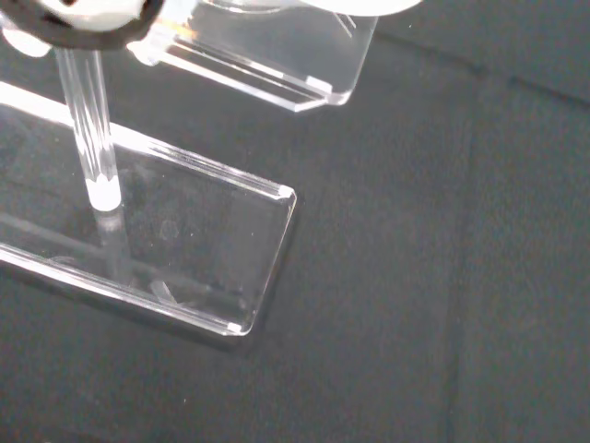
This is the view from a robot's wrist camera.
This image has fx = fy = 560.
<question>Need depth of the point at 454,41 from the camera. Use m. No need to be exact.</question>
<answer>Approximately 0.44 m.</answer>
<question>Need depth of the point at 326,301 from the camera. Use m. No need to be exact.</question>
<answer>Approximately 0.32 m.</answer>
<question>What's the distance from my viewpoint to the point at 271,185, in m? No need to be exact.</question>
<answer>Approximately 0.34 m.</answer>
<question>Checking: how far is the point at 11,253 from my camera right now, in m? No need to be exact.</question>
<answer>Approximately 0.29 m.</answer>
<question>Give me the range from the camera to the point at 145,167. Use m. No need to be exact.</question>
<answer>Approximately 0.33 m.</answer>
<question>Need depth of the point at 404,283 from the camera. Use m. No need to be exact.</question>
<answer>Approximately 0.33 m.</answer>
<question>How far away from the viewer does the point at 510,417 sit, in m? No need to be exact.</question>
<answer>Approximately 0.31 m.</answer>
